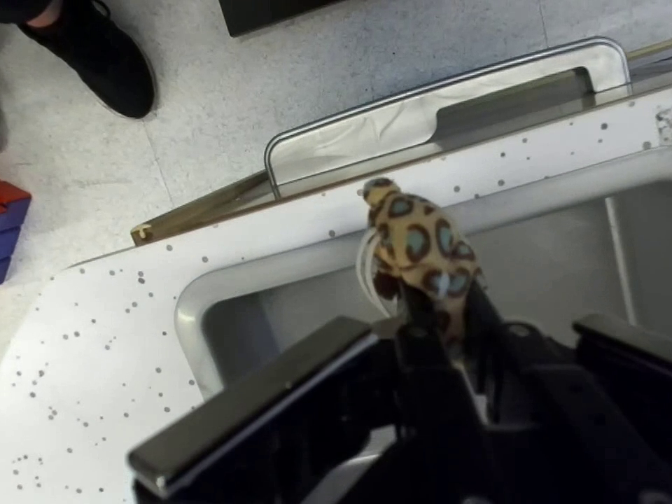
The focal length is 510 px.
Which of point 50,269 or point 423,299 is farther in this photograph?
point 50,269

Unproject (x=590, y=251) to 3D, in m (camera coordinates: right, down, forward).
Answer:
(0.143, 0.000, 0.283)

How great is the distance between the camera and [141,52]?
0.78m

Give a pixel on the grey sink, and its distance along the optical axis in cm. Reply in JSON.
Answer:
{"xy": [561, 272], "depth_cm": 29.0}

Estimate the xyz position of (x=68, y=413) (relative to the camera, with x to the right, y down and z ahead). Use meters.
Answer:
(-0.141, 0.085, 0.277)

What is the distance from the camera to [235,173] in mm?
809

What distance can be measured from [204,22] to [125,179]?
0.894ft

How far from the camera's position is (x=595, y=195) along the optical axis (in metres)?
0.21

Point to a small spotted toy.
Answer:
(425, 237)

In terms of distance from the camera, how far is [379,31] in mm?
723

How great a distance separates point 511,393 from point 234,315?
193 millimetres

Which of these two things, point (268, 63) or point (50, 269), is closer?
point (268, 63)

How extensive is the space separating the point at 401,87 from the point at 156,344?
0.59 metres

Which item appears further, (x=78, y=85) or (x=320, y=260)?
(x=78, y=85)

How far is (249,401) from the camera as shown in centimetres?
9.7

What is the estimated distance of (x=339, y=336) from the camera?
0.12m

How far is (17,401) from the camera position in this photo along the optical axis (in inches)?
10.97

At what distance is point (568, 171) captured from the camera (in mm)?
212

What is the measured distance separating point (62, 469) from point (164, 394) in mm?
79
